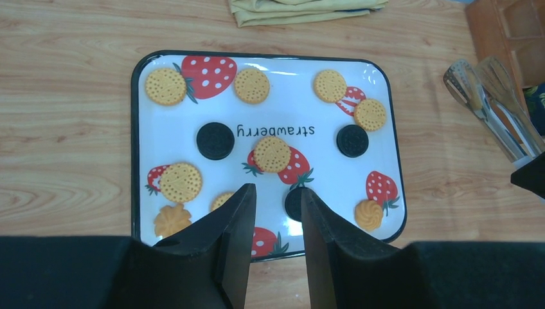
Prompt: Range to the strawberry tray @ [292, 116]? Use centimeters.
Response: 38.4 cm

Prompt: what is distance of the golden swirl cookie @ [369, 212] to the camera
Use centimeters.
Response: 37.8 cm

Prompt: Please give distance of the strawberry tray @ [292, 116] from the black cookie @ [214, 135]. Use centimeters.
Response: 10.8 cm

Prompt: Check whether the width of the black cookie @ [214, 135] is under 2.6 cm. Answer yes or no.
Response: No

Prompt: From the camera, how far is the black cookie @ [214, 135]? Use centimeters.
Response: 35.1 cm

